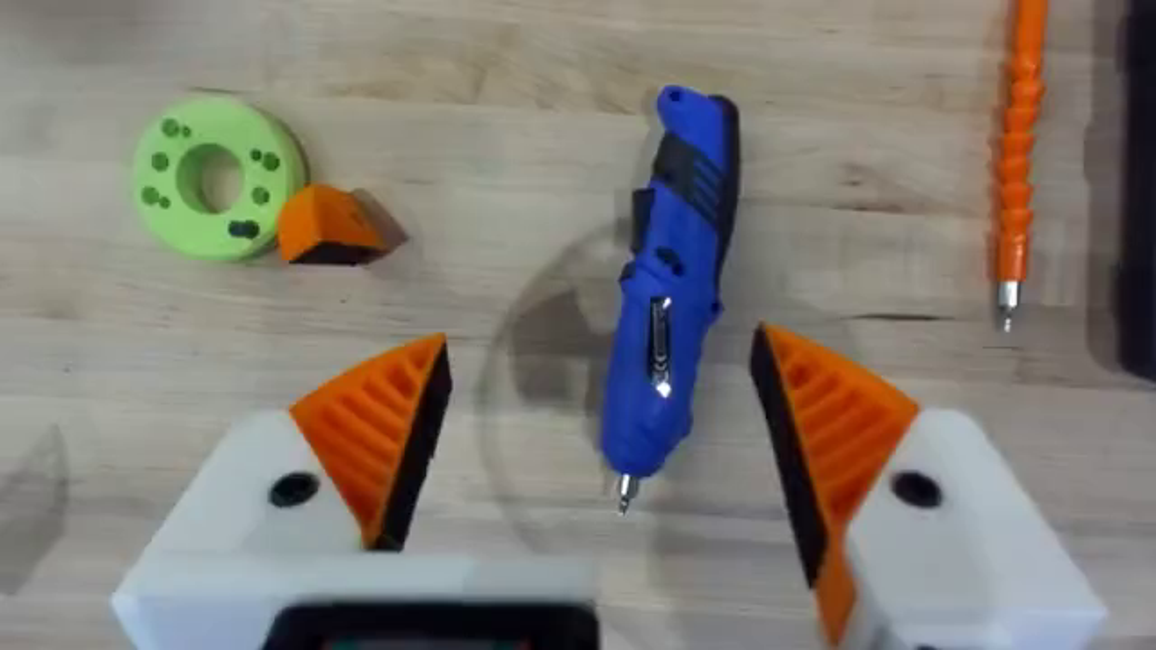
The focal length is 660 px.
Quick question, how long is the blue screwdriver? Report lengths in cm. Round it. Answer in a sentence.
Physically, the blue screwdriver is about 20 cm in length.
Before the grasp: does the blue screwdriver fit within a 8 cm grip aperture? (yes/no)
yes
